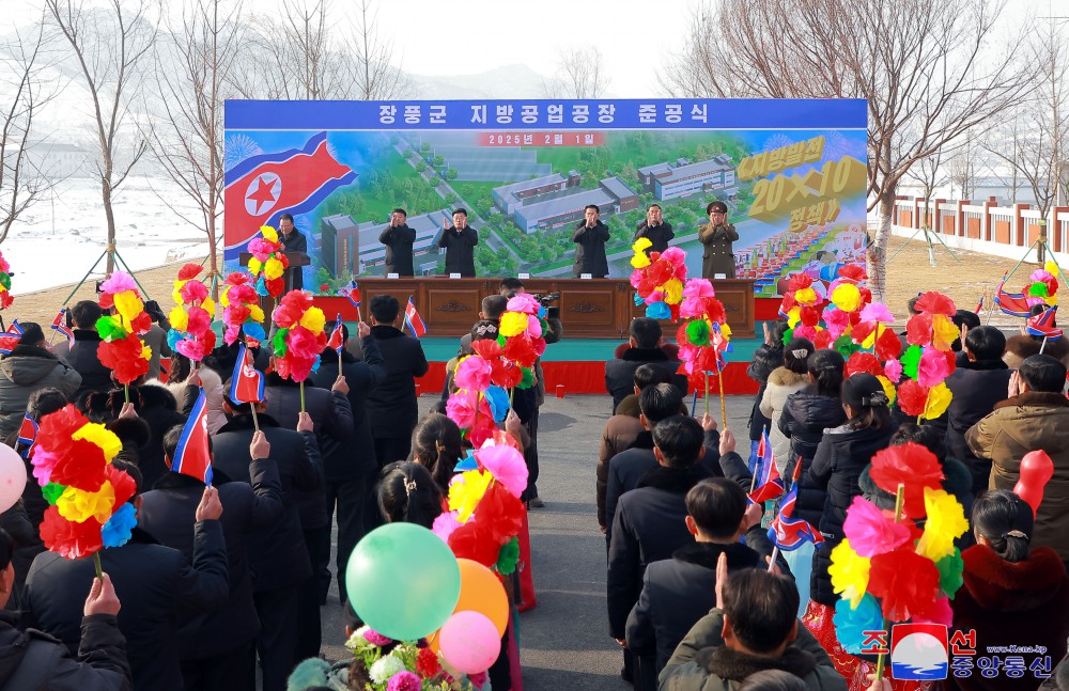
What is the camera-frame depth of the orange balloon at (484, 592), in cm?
264.1
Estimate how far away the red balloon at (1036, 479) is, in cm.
360.5
